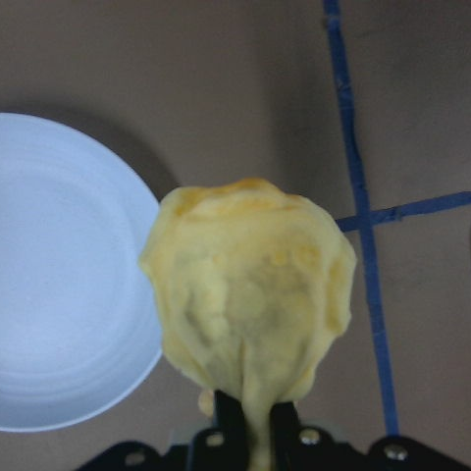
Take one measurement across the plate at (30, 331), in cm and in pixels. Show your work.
Physical size ≈ 18.8 cm
Edge pixels: (29, 116), (29, 431)
Size in the image = 431 − 116 = 315 px
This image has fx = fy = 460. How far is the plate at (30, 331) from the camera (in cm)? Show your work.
Depth = focal length × physical size / size in the image = 460 × 18.8 / 315 = 27.5 cm
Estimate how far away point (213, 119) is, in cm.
27.7
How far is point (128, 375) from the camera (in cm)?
28.4
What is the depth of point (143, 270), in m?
0.17
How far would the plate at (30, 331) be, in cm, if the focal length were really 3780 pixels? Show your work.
Depth = focal length × physical size / size in the image = 3780 × 18.8 / 315 = 225.6 cm
